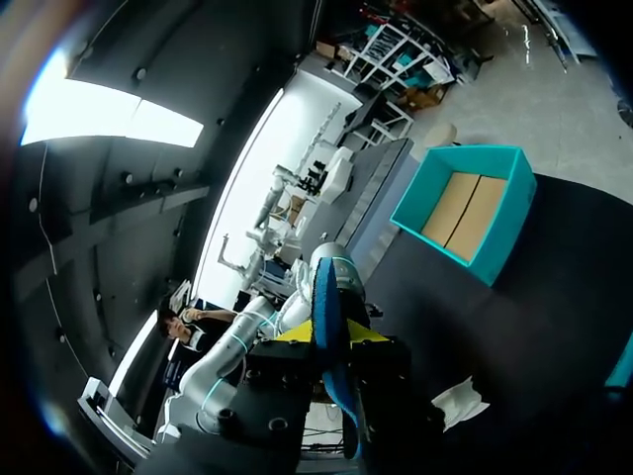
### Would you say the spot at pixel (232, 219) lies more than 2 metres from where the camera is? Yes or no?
Yes.

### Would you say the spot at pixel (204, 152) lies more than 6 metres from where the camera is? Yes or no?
No.

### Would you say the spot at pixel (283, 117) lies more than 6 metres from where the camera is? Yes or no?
No.

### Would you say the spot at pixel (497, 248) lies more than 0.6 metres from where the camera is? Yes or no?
No.

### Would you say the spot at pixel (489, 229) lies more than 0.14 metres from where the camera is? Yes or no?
Yes.

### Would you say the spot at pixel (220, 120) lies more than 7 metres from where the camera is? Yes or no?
No.

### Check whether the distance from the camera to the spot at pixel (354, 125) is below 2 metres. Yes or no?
No.

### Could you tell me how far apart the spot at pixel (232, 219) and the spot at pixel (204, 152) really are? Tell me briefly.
Straight line: 1.75 metres.

